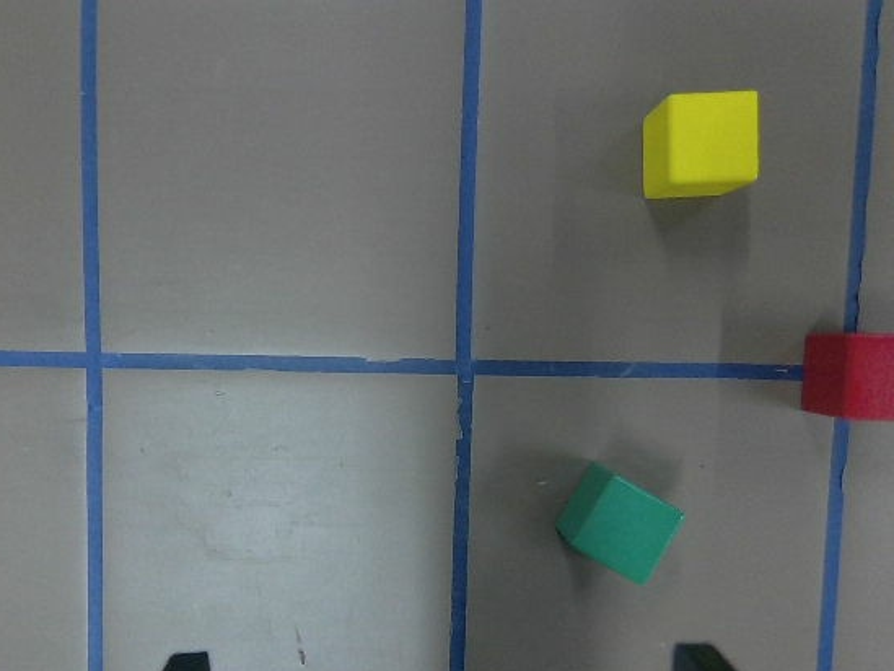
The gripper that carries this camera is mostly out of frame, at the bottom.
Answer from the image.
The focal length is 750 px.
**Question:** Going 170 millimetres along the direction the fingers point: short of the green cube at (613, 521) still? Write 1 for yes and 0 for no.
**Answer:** 1

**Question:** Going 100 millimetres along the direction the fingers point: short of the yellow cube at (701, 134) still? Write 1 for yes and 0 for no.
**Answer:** 1

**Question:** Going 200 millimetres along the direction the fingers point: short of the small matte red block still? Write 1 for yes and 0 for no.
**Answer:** 1

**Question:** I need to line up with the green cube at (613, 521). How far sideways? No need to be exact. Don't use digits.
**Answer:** right one hundred twenty-one millimetres

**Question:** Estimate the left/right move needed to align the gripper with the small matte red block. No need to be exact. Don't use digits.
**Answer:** right two hundred fifty-five millimetres

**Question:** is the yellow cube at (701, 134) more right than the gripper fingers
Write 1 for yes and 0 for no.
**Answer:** 1

